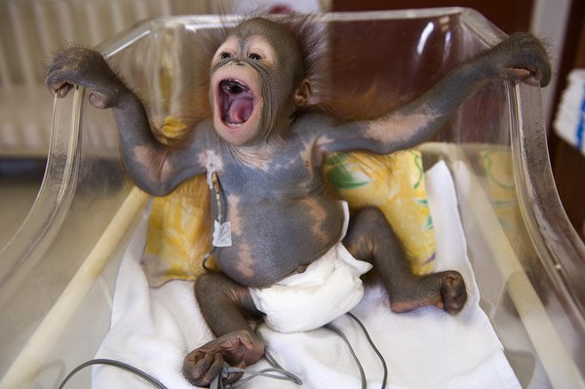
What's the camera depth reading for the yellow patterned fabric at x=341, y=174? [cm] 85.4 centimeters
